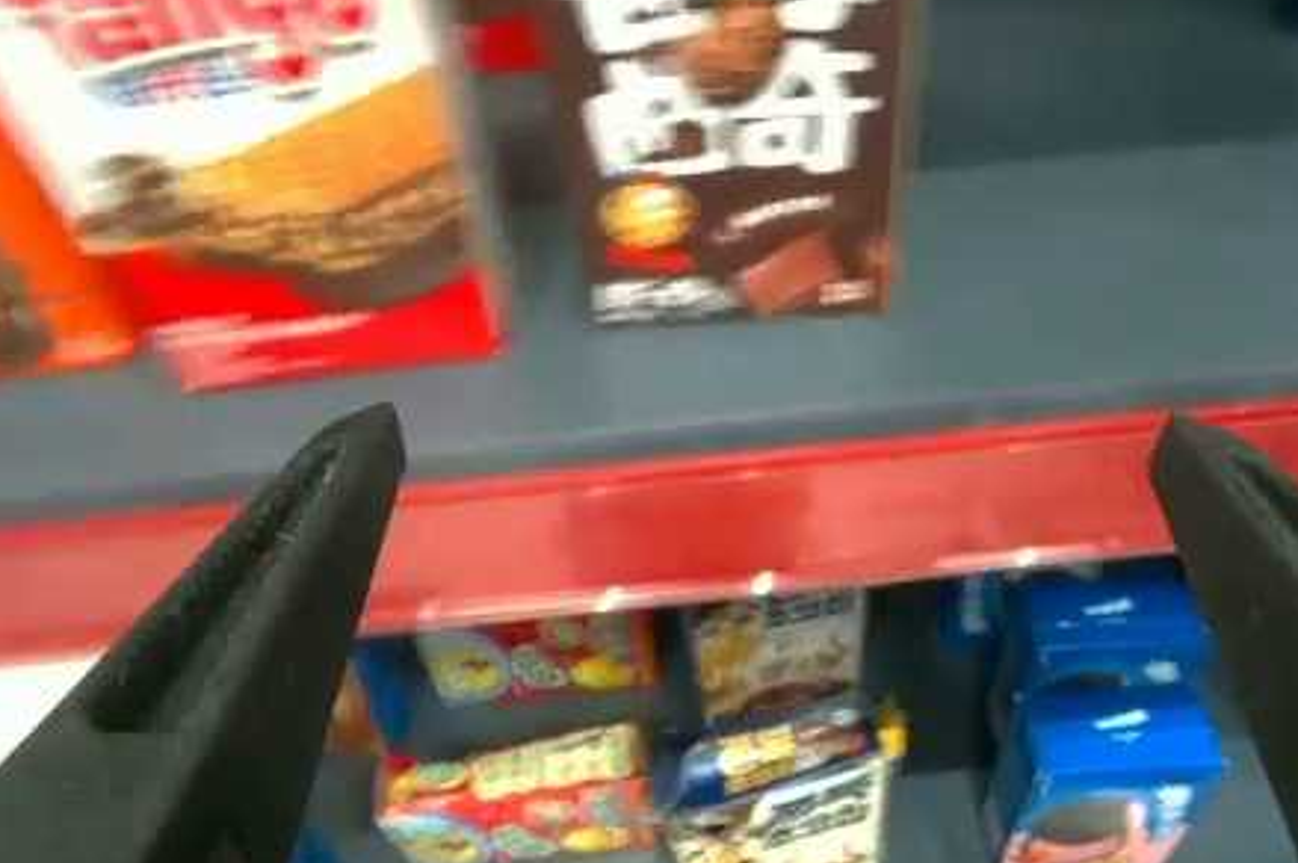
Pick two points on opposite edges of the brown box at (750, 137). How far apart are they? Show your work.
Physical size ≈ 9.0 cm
Opposite edges: (560, 137), (909, 137)
Size in pixels = 909 - 560 = 349 px
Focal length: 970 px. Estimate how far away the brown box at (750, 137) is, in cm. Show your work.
Distance from the camera = focal length × physical size / size in pixels = 970 × 9.0 / 349 = 25.0 cm
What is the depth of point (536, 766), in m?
0.555
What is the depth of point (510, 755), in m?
0.560
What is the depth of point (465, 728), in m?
0.636
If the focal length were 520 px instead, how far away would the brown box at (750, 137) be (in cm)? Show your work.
Distance from the camera = focal length × physical size / size in pixels = 520 × 9.0 / 349 = 13.4 cm
